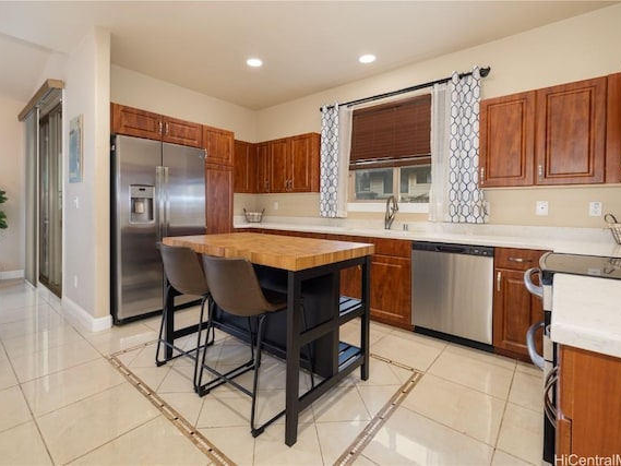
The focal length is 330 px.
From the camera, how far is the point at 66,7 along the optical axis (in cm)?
253

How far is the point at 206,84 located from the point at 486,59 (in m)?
3.23

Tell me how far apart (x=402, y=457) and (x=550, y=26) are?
3531 millimetres

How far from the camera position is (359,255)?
206 centimetres

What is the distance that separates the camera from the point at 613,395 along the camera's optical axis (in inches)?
26.3

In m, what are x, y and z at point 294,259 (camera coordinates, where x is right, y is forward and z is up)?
(-0.08, 1.59, -0.13)

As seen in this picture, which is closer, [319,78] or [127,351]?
[127,351]

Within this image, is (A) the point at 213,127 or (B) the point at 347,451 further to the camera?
(A) the point at 213,127

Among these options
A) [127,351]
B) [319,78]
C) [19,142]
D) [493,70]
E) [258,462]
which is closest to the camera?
[258,462]

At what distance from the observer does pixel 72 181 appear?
330 cm

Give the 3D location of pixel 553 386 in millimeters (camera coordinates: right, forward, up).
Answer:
(804, 1128, -510)

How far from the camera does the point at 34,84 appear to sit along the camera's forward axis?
4.31 meters

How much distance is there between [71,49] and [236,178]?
239 centimetres

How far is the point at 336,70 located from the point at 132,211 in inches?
108

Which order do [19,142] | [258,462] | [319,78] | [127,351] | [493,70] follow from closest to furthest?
1. [258,462]
2. [127,351]
3. [493,70]
4. [319,78]
5. [19,142]

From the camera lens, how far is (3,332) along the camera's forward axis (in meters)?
2.85

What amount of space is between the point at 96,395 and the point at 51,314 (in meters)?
1.99

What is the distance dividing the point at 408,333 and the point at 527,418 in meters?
1.28

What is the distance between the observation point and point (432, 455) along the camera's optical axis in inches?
63.3

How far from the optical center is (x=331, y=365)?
211 centimetres

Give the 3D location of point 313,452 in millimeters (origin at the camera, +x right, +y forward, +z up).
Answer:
(13, 1593, -1065)

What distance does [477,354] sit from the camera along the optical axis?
108 inches

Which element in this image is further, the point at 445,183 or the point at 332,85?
the point at 332,85
